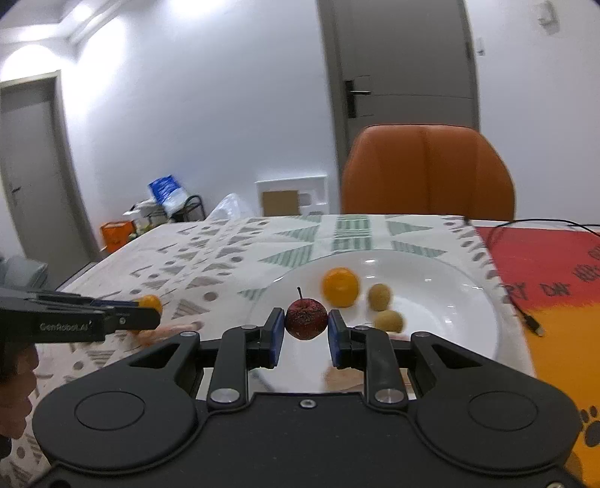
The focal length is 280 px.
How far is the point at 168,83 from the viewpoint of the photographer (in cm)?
158.1

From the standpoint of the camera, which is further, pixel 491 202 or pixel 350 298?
pixel 491 202

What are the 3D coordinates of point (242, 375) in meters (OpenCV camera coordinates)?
(-0.017, 0.033, 0.065)

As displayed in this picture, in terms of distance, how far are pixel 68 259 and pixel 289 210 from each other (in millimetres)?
2257

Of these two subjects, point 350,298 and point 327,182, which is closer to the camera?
point 350,298

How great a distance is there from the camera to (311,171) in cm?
168.9

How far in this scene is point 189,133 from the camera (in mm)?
1733

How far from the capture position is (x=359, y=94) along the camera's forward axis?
1.416 m

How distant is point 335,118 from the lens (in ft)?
4.949

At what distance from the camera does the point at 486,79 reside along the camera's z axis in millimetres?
1069

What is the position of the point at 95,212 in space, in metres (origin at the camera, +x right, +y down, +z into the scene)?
(-2.119, -0.351, 2.191)

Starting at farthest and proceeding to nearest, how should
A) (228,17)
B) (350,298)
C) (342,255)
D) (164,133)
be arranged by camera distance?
(164,133), (228,17), (342,255), (350,298)

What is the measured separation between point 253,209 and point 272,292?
166.6 cm

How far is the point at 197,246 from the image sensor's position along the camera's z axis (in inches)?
18.21

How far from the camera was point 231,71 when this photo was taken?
58.51 inches

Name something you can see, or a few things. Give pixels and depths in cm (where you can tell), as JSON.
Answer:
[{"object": "black cable", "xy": [525, 315]}, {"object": "red mat", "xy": [555, 270]}, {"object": "stem", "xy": [300, 292]}, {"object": "plate", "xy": [450, 285], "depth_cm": 23.9}]

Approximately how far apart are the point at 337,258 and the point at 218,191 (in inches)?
69.49

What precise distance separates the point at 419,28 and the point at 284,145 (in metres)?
1.125
